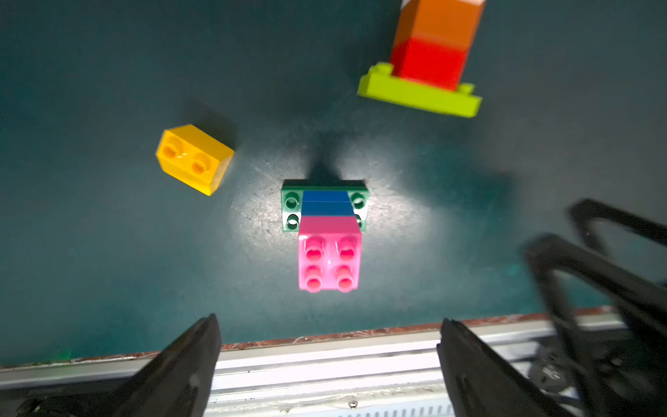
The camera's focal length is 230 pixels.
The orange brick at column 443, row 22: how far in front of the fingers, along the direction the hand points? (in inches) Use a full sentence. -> For the fingertips to be even with the orange brick at column 443, row 22, the arm must advance 3.2 inches.
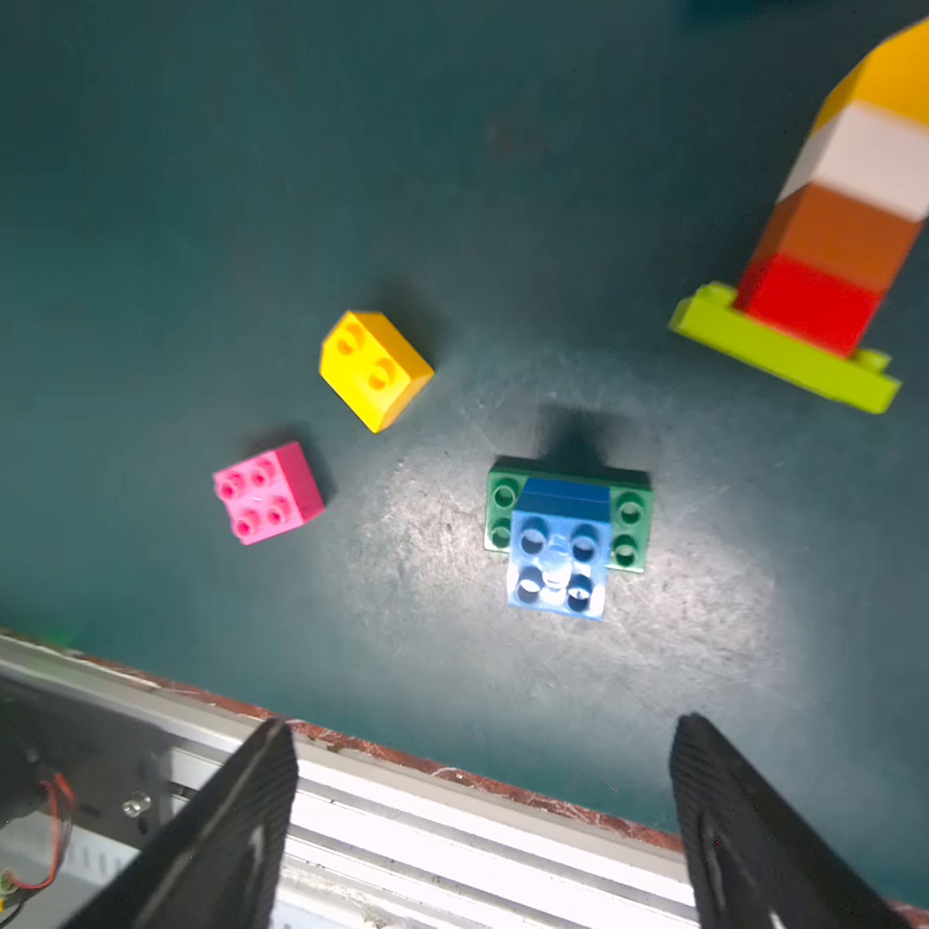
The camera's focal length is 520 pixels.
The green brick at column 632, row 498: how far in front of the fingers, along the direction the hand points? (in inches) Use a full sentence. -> For the fingertips to be even with the green brick at column 632, row 498, the arm must advance 4.2 inches.
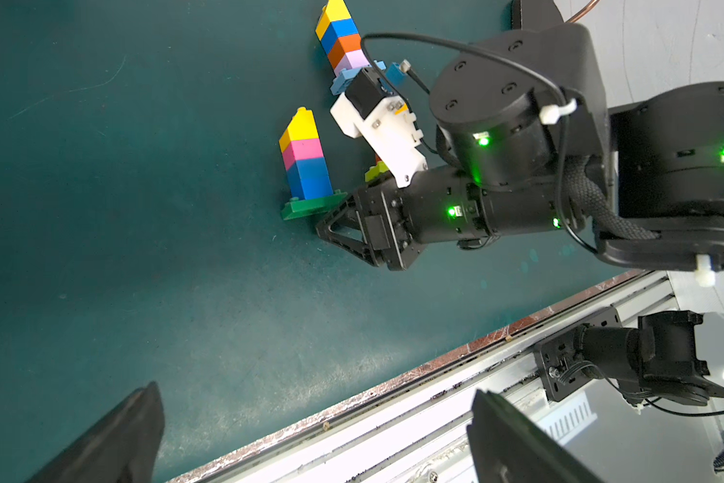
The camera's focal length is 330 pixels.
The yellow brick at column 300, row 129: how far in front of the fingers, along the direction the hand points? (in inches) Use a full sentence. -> For the fingertips to be even with the yellow brick at column 300, row 129, the arm must advance 10.3 inches.
